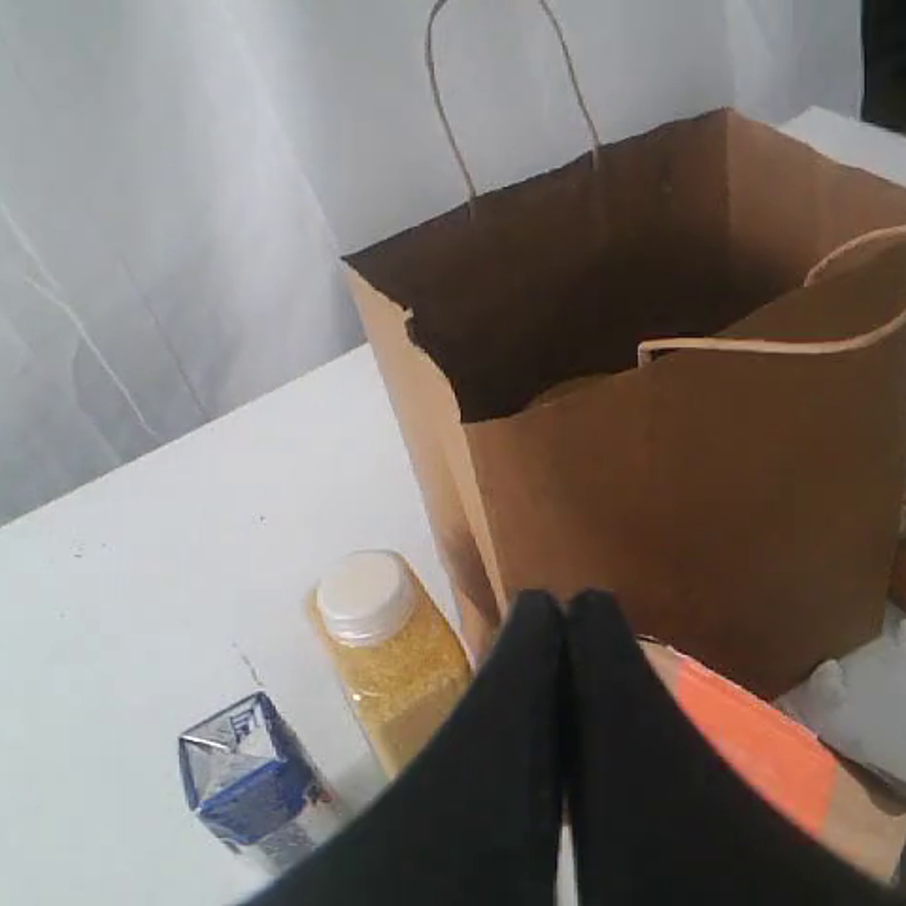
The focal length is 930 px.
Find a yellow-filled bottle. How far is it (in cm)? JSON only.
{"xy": [395, 650], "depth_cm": 41.5}
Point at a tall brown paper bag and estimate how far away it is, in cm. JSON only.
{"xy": [714, 480], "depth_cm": 37.4}
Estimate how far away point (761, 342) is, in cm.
33.1
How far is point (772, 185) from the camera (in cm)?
45.3
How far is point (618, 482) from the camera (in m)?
0.348
